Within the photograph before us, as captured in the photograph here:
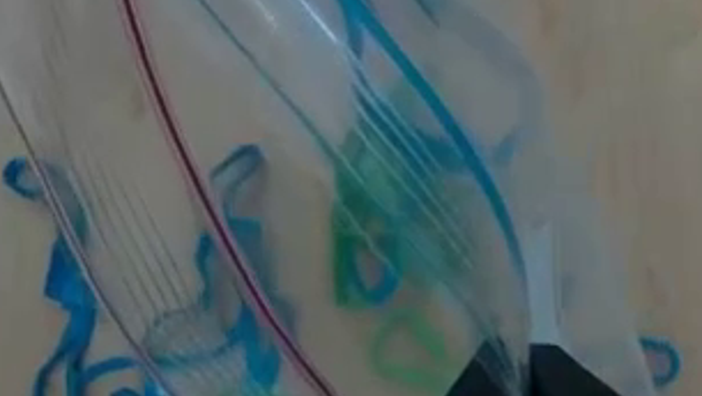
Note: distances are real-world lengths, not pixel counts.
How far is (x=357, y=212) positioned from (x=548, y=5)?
0.379 feet

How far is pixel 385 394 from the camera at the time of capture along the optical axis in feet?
0.907

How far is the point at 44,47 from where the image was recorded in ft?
1.256

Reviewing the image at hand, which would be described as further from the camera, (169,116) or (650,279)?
(169,116)

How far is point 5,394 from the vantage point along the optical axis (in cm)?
32.9

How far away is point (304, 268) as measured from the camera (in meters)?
0.304

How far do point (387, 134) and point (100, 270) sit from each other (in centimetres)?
13.6

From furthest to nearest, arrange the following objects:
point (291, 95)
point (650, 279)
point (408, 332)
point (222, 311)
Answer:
point (291, 95)
point (222, 311)
point (408, 332)
point (650, 279)

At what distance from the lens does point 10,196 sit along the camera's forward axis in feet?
1.186

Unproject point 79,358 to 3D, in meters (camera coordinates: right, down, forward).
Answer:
(-0.111, 0.067, 0.323)

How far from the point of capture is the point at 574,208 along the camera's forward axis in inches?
10.85

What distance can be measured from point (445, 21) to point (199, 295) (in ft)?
0.502

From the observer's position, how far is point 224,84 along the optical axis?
1.126 ft

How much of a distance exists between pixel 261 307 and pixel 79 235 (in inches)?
3.71

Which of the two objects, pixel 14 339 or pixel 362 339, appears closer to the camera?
pixel 362 339

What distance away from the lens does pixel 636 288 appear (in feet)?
0.849

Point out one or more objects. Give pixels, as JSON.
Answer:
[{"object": "clear plastic bag", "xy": [293, 127]}]

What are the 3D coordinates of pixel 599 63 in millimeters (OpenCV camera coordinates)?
(99, -53, 290)
